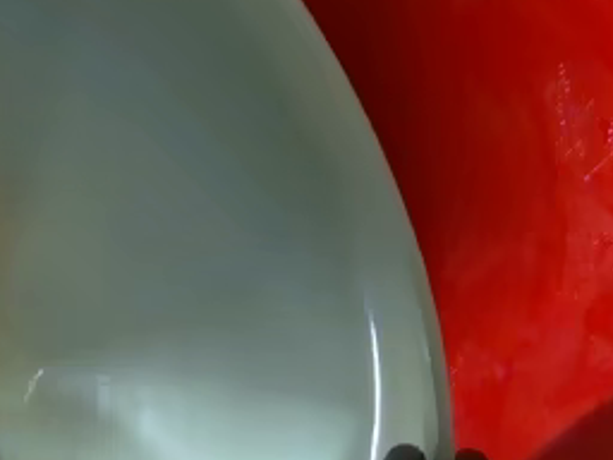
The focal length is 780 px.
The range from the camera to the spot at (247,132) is 10.3 cm.
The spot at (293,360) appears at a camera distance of 11.1 cm.
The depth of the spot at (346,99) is 9.9 cm.
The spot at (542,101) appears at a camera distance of 9.2 cm.
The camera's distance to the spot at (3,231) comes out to 11.9 cm.
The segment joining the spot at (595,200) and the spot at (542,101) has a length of 1.4 cm.
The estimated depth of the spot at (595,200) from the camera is 9.3 cm.
